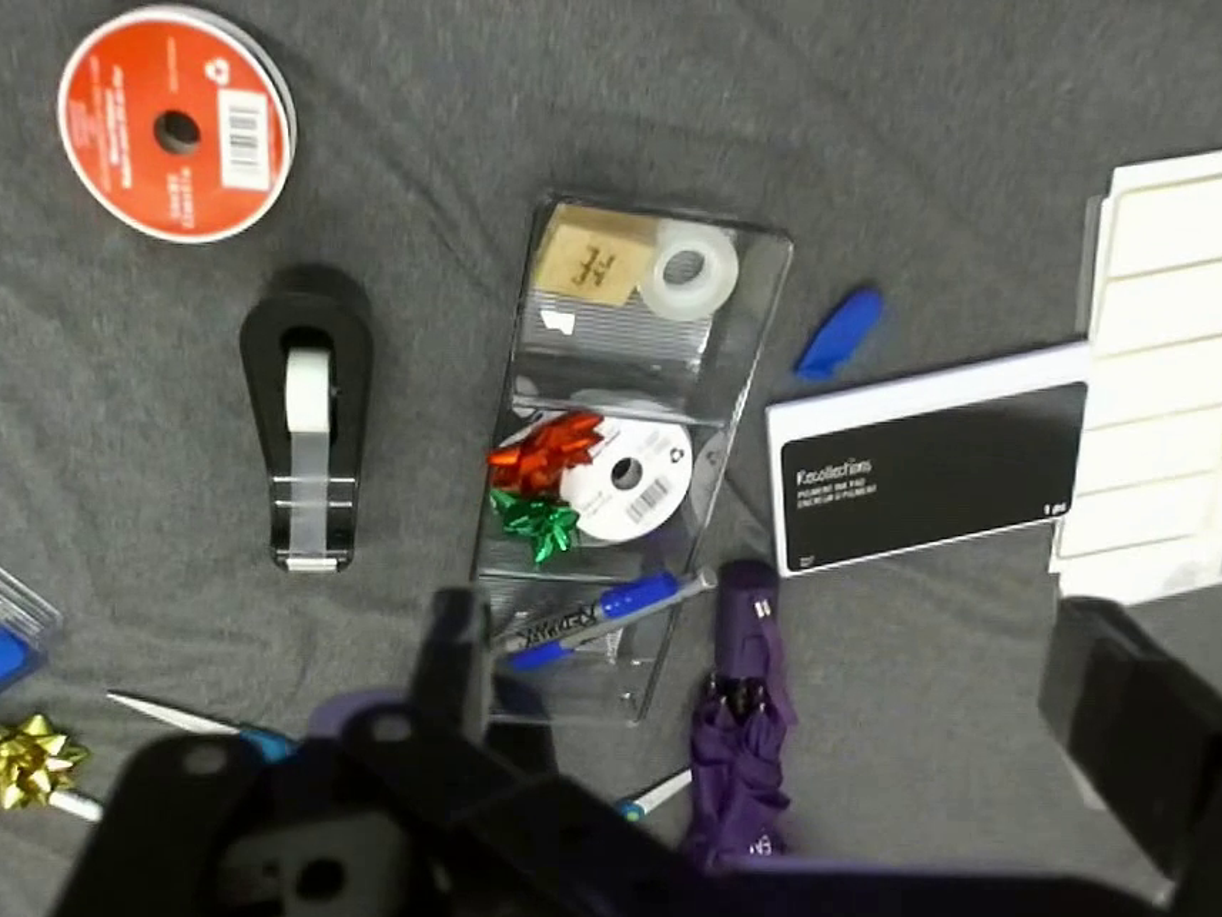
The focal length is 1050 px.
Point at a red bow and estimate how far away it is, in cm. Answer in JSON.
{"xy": [548, 451], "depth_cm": 55.9}
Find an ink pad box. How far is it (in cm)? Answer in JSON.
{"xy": [938, 478], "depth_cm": 66.2}
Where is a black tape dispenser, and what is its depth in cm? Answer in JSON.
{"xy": [354, 398], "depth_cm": 52.7}
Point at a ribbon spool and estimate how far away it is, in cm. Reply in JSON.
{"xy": [149, 87], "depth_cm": 45.9}
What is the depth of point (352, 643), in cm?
69.1
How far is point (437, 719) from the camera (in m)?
0.118
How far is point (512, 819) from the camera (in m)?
0.093
